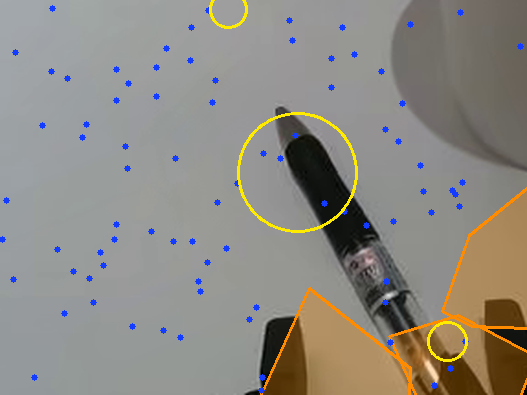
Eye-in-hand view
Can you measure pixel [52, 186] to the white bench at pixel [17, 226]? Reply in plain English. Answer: 15 millimetres
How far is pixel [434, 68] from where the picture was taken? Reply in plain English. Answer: Approximately 223 millimetres.
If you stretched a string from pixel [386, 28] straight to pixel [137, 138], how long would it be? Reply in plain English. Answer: Close to 88 millimetres.
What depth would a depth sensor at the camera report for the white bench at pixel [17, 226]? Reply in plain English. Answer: The depth is 222 millimetres.
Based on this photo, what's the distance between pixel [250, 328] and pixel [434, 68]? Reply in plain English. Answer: Looks like 98 millimetres.
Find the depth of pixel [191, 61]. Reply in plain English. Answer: It's about 241 millimetres away.
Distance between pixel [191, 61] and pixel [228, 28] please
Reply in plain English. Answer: The distance is about 18 millimetres.
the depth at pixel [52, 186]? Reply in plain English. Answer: Approximately 226 millimetres.
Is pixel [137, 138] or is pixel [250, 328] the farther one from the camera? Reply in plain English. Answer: Pixel [137, 138] is the more distant one.
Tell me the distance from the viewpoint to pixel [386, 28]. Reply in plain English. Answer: About 235 millimetres.
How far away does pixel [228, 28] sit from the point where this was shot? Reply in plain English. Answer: Depth: 246 millimetres.
